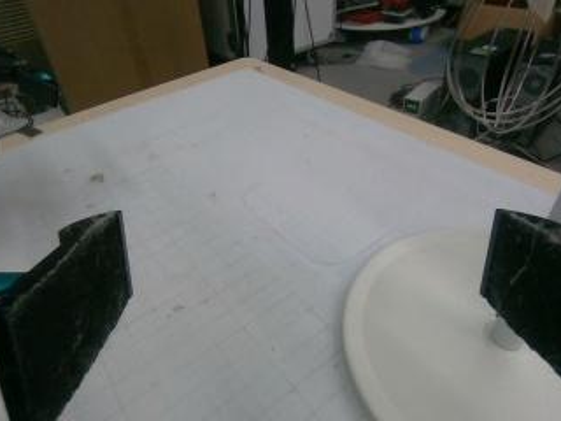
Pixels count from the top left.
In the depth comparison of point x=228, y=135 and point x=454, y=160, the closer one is point x=454, y=160.
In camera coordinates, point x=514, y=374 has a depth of 231 millimetres.
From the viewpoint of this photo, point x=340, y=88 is 2201 millimetres away.
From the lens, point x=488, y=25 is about 2269 millimetres away.
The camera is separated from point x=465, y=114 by 1605 millimetres.
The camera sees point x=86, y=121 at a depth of 614 millimetres.
